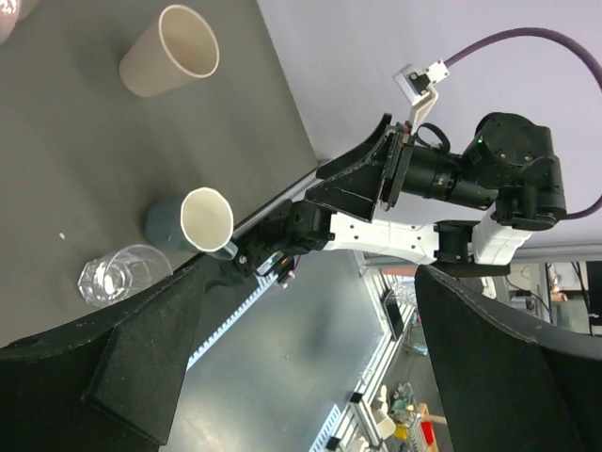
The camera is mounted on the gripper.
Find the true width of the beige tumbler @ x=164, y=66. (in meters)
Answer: Probably around 0.078 meters.
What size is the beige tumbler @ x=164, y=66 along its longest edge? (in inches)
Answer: Maybe 5.5 inches.
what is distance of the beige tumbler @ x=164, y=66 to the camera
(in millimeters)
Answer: 449 millimeters from the camera.
